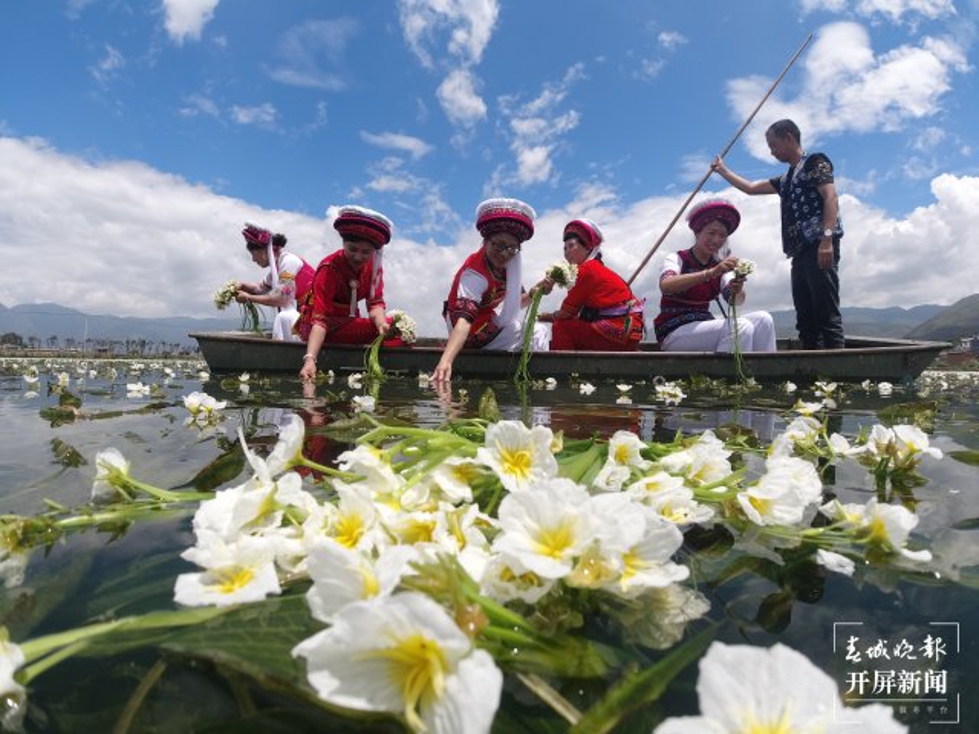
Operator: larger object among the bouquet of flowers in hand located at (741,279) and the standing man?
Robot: The standing man
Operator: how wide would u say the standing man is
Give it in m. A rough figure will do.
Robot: 0.4 m
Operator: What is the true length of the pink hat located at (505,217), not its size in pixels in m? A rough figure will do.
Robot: 0.4 m
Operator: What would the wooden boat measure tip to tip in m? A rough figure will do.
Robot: 4.8 m
